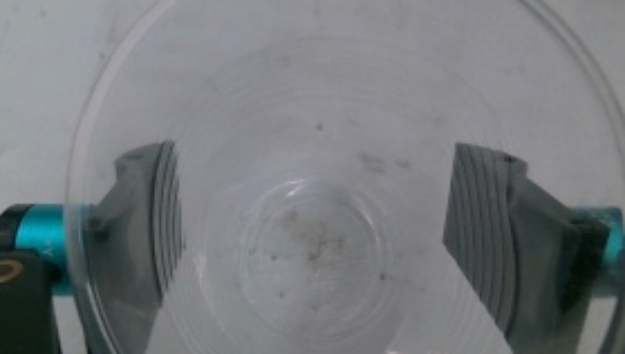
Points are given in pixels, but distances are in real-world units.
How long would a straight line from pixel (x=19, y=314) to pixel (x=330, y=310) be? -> They're about 9 cm apart.
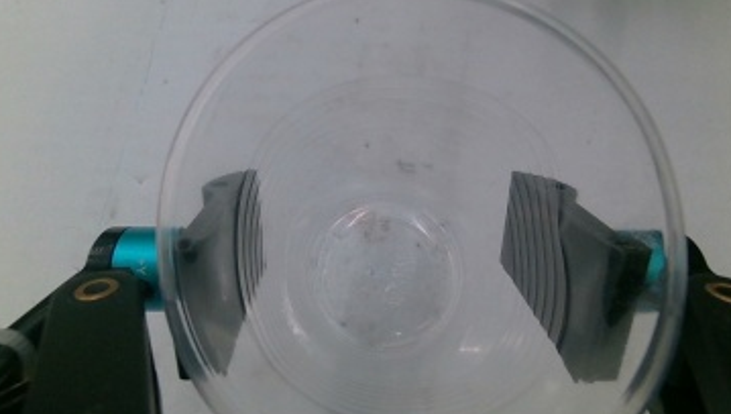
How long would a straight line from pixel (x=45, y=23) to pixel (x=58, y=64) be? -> They're about 3 cm apart.
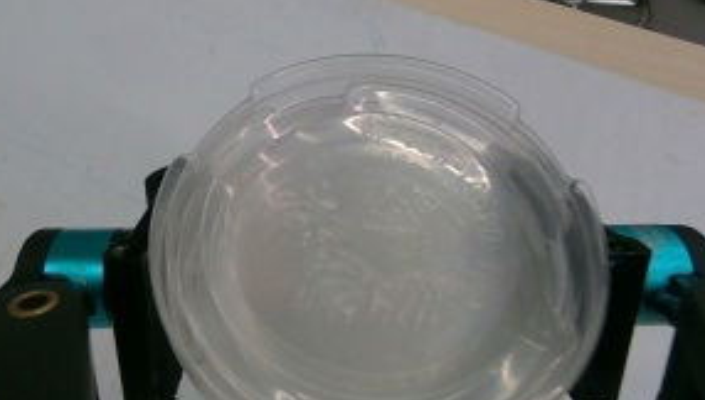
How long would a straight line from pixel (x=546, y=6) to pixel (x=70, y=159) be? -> They're about 33 cm apart.
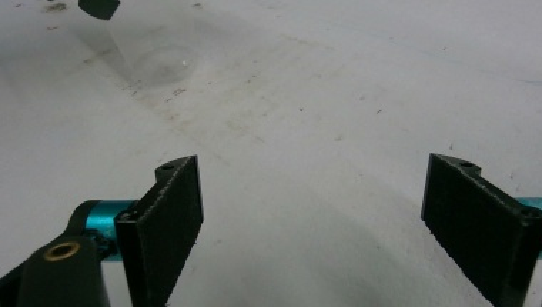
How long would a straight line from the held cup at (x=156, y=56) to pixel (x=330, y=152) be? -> They're about 16 cm apart.
